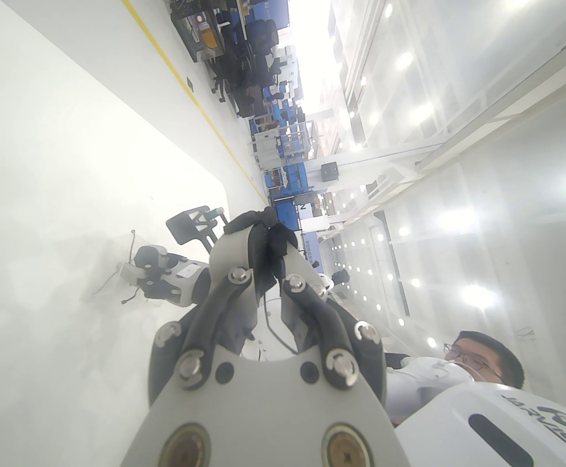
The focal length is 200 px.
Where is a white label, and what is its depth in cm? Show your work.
Pixel: (185, 273)
Edge pixels: (180, 276), (198, 264)
Apparent size = sqrt((198 - 180)^2 + (276 - 264)^2) = 22 px
Real size ≈ 3.1 cm
Distance = focal length * real size / apparent size = 200 * 3.1 / 22 = 28.2 cm
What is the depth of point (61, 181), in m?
0.260
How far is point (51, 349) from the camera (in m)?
0.215
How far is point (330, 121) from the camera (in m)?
5.862
